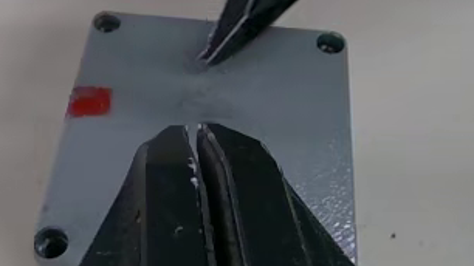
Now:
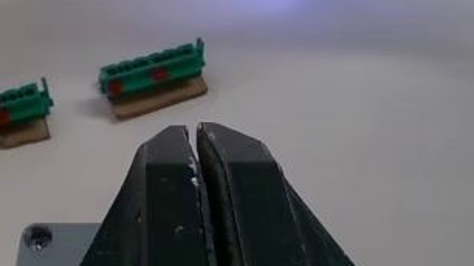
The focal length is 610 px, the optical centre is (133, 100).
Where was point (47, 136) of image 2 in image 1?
out of view
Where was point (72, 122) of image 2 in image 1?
out of view
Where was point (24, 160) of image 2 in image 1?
out of view
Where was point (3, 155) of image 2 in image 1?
out of view
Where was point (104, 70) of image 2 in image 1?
out of view
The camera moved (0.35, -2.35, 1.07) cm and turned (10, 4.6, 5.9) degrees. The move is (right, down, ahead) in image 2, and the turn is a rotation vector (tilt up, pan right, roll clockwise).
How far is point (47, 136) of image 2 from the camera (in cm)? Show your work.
In image 1: out of view, so can't triangulate
Depth ≈ 24.5 cm
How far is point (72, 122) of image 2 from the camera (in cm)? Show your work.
In image 1: out of view, so can't triangulate
Depth ≈ 25.2 cm
